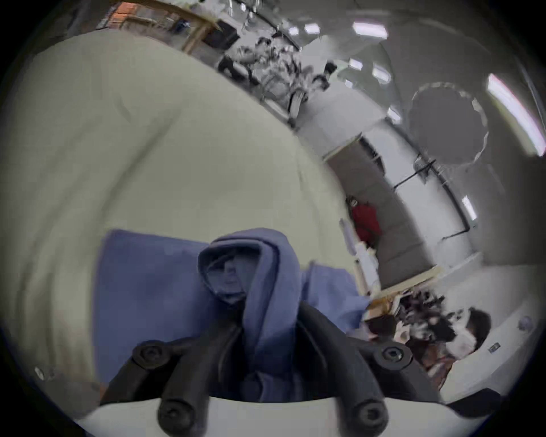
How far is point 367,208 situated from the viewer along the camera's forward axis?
0.866 metres

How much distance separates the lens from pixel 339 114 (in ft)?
8.053

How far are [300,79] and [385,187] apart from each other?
1.932 m

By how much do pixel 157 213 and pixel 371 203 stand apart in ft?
3.495

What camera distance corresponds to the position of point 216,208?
202 mm

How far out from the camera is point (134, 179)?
4.91 inches

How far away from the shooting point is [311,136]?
2807mm

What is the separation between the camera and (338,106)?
2.460 meters

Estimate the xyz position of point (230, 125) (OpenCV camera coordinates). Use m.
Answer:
(-0.108, -0.234, 0.353)

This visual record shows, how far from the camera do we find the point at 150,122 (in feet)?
0.550

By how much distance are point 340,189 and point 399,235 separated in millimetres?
512

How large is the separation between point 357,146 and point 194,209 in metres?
1.300

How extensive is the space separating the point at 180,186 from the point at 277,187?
0.241 metres

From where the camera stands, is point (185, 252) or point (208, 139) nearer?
point (185, 252)

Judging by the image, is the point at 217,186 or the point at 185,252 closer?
the point at 185,252

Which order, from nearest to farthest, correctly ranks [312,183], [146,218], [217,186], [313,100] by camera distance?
[146,218] → [217,186] → [312,183] → [313,100]

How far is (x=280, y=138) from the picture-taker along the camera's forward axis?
0.645 m

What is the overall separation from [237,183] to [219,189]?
0.047 m

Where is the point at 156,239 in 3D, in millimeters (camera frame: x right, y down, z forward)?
(-108, 19, 124)

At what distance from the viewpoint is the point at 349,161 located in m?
1.088

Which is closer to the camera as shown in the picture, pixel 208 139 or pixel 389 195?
pixel 208 139

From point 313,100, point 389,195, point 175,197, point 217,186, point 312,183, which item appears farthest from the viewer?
point 313,100

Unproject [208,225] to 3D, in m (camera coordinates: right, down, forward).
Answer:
(-0.076, 0.008, 0.180)
